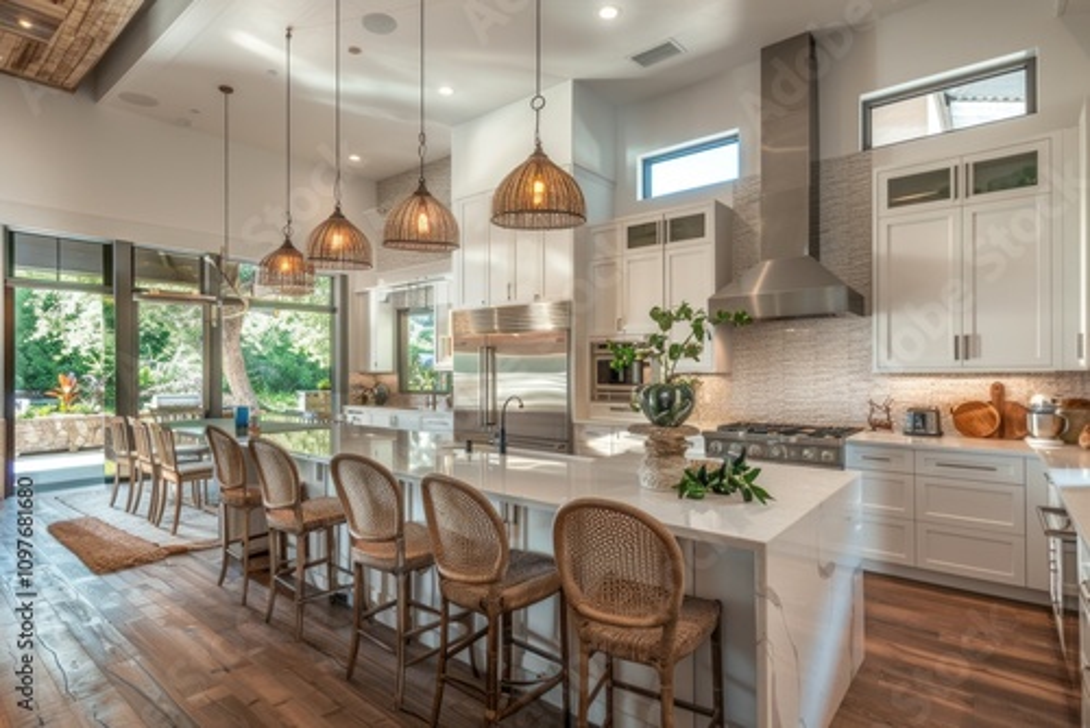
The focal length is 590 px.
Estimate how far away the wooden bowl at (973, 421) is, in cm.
394.7
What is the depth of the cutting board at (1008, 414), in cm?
388.7
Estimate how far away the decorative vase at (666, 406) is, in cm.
225.8
